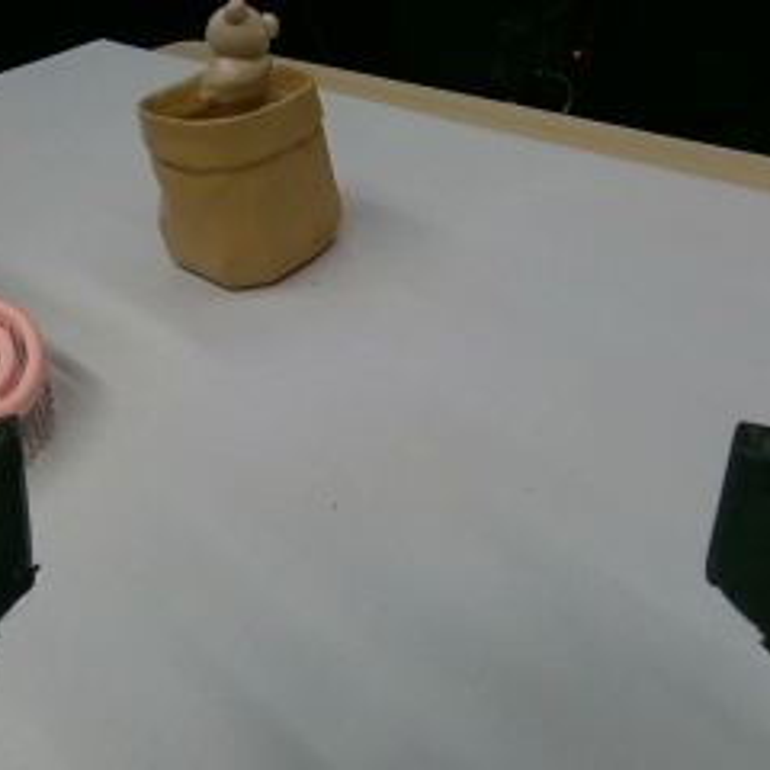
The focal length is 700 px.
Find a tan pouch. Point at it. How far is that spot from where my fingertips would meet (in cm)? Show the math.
Where the fingertips would meet: pixel (352, 425), depth ≈ 11.2 cm
Tan pouch: pixel (248, 216), depth ≈ 28.9 cm
Forward = object depth - fingertip depth = 28.9 - 11.2 = 17.7 cm
Right of the fingertips ≈ -2.9 cm
Down from the fingertips ≈ -7.6 cm
Total distance = √(forward² + right² + down²) = √(17.7² + (-2.9)² + (-7.6)²) = 19.5 cm
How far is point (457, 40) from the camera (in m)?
1.41
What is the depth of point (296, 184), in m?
0.29
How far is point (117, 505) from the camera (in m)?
0.23
